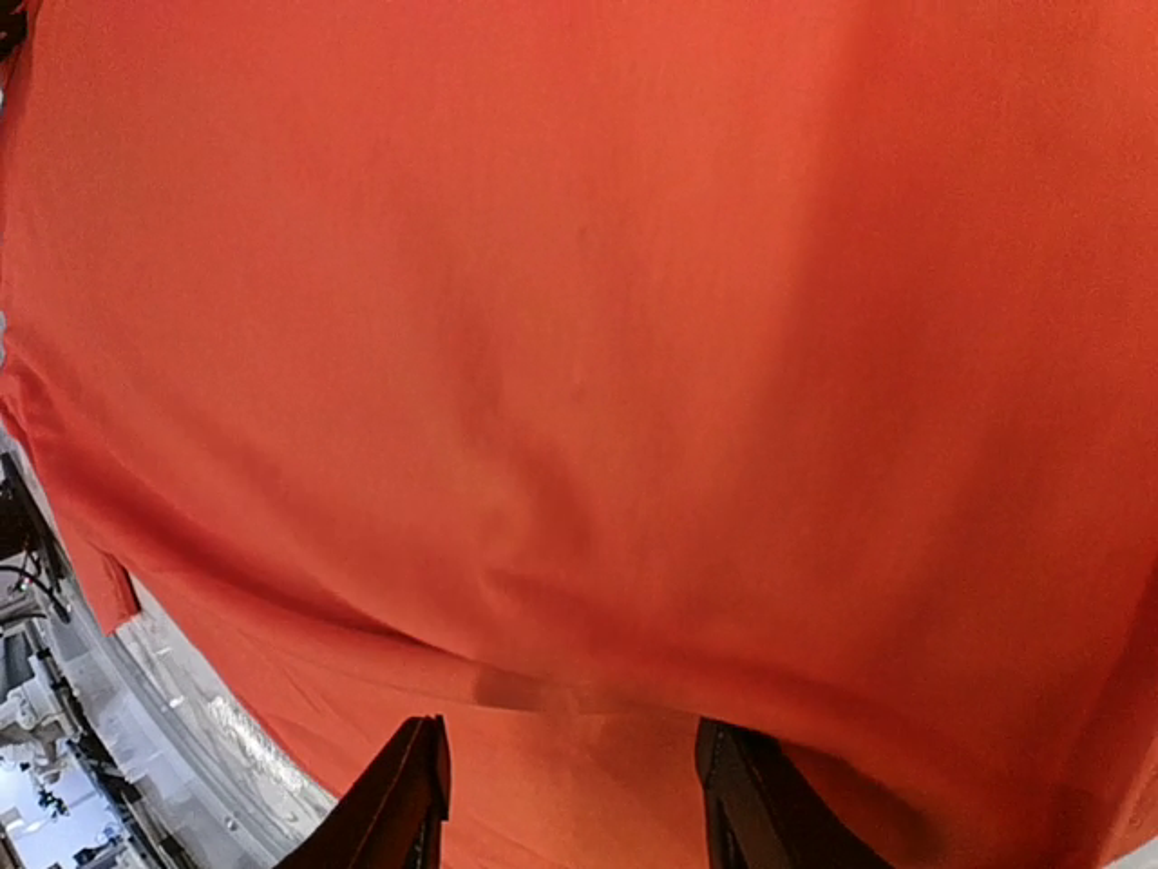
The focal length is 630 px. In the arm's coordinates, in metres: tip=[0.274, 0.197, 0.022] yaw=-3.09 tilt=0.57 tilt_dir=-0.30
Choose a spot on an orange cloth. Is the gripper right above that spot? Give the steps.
Orange cloth: pixel (540, 372)
Going straight down, the gripper lands at: (611, 699)
Offset right in the picture ~ -0.013 m
Offset up in the picture ~ 0.058 m
Picture right, in the arm's axes = (cos(yaw), sin(yaw)) = (cos(-3.09), sin(-3.09)) = (-0.999, -0.052)
Picture up, in the arm's axes = (-sin(yaw), cos(yaw)) = (0.052, -0.999)
Move = offset right * picture right + offset up * picture up = -0.013 * (-0.999, -0.052) + 0.058 * (0.052, -0.999) = (0.016, -0.057) m
New position = tip + move = (0.274, 0.197) + (0.016, -0.057) = (0.290, 0.140) m
Distance to move = sqrt(0.016**2 + (-0.057)**2) = 0.059 m
Lined up (within 0.02 m)? 0.059 >= 0.02, so no
